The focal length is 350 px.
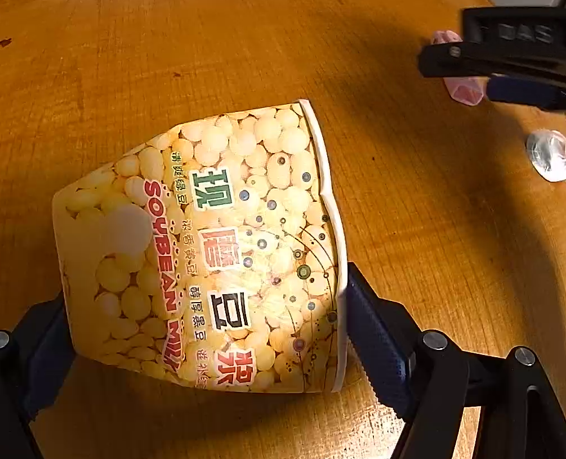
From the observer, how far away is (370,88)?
19.9 cm

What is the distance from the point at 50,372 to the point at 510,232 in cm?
22.1

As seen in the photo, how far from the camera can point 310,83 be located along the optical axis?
190 mm

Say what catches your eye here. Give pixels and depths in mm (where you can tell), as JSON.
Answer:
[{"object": "cup", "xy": [205, 251], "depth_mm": 86}, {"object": "small clear wrapper", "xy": [550, 155]}]

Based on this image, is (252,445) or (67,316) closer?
(67,316)

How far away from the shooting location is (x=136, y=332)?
7.7cm

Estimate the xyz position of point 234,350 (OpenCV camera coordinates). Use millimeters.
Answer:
(-12, 32, 86)

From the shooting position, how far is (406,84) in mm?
208

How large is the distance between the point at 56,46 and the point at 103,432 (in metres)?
0.226

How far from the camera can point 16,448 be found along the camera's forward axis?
0.119ft

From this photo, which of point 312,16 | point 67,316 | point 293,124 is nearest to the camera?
point 67,316

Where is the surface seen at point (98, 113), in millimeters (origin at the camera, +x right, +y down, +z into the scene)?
(-94, -59, 154)

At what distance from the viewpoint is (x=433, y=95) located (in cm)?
21.0

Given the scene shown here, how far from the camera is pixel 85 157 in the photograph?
0.468ft

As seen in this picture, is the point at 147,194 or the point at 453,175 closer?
the point at 147,194

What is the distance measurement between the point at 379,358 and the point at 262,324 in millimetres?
32

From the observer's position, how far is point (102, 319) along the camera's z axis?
2.95 inches
